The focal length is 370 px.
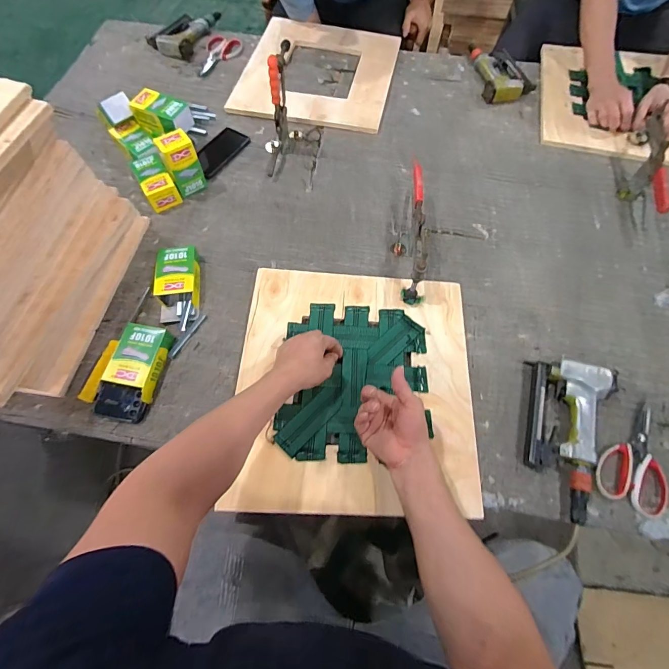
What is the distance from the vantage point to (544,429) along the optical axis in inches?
24.26

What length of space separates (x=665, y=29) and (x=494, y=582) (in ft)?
5.60

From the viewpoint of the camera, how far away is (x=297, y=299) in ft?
2.33

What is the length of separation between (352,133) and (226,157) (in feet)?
1.05

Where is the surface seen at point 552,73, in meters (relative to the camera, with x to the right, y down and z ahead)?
(0.599, -0.716, 1.014)

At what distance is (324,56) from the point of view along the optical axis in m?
1.08

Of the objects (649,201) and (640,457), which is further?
(649,201)

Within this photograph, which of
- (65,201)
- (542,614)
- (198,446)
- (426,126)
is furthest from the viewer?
(426,126)

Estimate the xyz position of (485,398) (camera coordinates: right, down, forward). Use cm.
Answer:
(26.3, 11.2, 64.5)

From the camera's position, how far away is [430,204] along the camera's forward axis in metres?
0.82

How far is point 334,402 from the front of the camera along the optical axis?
0.62 m

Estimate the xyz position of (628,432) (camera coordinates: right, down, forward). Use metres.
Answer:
(0.492, 0.164, 0.617)

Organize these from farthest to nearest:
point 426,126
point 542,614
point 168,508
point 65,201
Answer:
1. point 426,126
2. point 65,201
3. point 542,614
4. point 168,508

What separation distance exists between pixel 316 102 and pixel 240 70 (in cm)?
27.0

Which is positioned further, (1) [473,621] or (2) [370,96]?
(2) [370,96]

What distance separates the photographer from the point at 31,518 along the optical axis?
1.05m

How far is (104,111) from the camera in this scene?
83.3 centimetres

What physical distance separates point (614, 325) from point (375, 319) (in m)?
0.45

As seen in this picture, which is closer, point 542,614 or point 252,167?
point 542,614

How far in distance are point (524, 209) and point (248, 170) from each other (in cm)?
64.3

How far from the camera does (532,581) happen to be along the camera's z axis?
1.724 feet

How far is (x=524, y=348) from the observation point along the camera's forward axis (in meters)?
0.68

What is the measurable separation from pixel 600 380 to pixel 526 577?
0.33 metres
